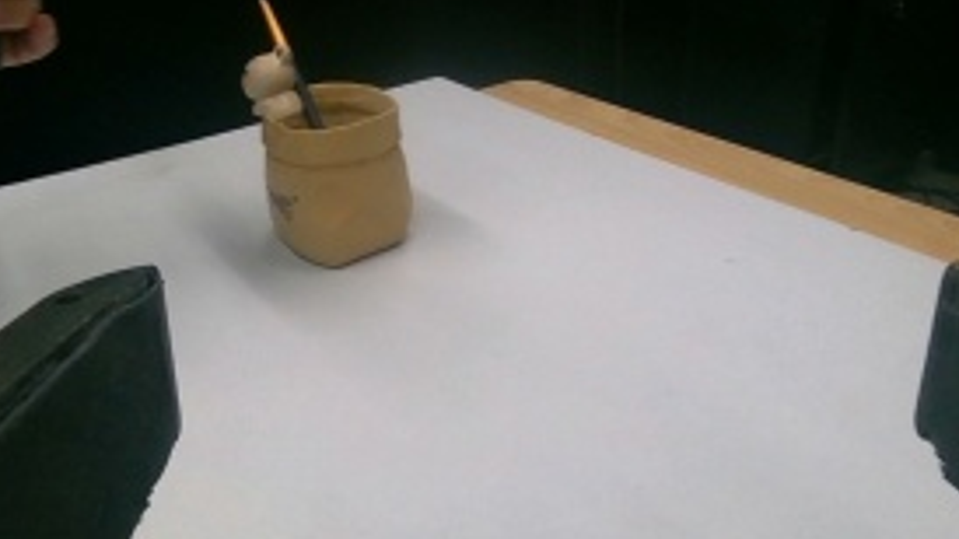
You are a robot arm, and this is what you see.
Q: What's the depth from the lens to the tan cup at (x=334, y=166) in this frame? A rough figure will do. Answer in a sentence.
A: The distance from the camera to the tan cup at (x=334, y=166) is 15 in.
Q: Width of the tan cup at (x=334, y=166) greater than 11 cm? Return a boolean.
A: False
